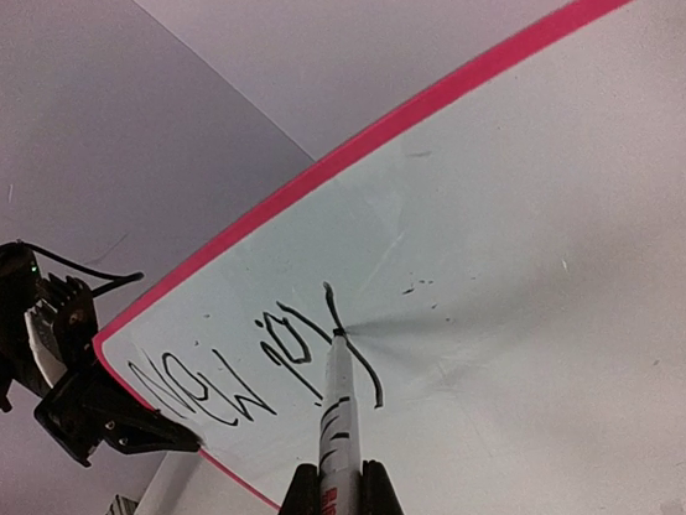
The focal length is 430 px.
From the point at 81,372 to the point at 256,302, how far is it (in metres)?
0.180

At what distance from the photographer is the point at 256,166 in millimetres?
780

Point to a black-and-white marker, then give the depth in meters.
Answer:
[338,424], 0.104 meters

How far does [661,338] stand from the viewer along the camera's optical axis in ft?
0.378

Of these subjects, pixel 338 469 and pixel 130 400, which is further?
pixel 130 400

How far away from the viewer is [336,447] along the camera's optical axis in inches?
3.75

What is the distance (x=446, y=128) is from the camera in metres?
0.099

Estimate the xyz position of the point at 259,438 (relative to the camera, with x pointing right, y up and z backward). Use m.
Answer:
(-0.045, -0.098, -0.215)

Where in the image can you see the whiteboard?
(551, 275)

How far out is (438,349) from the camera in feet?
0.468

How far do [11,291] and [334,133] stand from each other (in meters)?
0.569

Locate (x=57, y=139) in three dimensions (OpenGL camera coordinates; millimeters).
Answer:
(-456, 191, -561)

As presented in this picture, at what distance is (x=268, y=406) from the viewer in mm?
193

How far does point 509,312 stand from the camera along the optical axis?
12.6 cm

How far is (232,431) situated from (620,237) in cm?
20.9

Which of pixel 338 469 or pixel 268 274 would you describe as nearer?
pixel 338 469

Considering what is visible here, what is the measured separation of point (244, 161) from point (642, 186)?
0.739 metres

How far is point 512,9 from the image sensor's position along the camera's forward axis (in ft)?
1.144

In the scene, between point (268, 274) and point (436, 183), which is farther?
point (268, 274)
